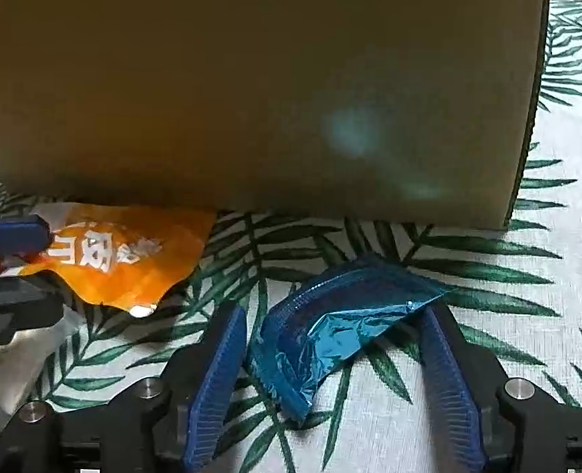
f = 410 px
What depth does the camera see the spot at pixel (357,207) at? 14.7cm.
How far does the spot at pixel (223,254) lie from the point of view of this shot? 16.3cm.
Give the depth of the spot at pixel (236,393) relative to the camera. 12.8cm.
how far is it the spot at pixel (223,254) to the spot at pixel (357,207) 5.7cm.
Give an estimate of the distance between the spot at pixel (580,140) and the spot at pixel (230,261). 16.2cm.
